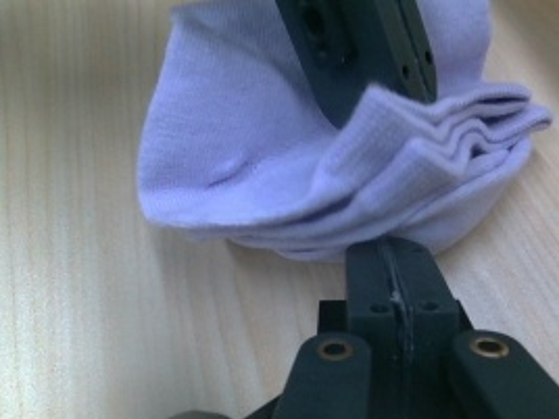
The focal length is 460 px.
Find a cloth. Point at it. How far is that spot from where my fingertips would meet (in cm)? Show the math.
Where the fingertips would meet: pixel (379, 276), depth ≈ 11.2 cm
Cloth: pixel (259, 178), depth ≈ 11.3 cm
Ahead = object depth − fingertip depth = 11.3 − 11.2 = 0.1 cm
Right of the fingertips ≈ -3.0 cm
Down from the fingertips ≈ -2.4 cm
Straight-line distance = √(ahead² + right² + down²) = √(0.1² + (-3.0)² + (-2.4)²) = 3.8 cm
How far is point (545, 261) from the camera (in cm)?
11.6
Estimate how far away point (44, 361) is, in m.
0.11
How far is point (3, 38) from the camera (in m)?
0.17
